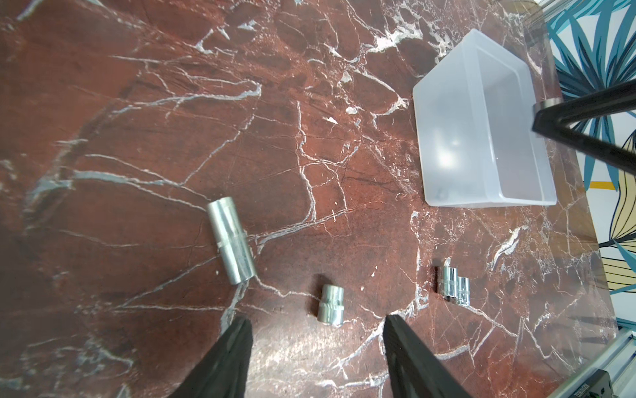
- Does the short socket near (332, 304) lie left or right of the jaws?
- Right.
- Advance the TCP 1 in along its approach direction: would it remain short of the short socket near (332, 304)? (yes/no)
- Yes.
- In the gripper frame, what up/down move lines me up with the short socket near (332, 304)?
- 1.7 in down.
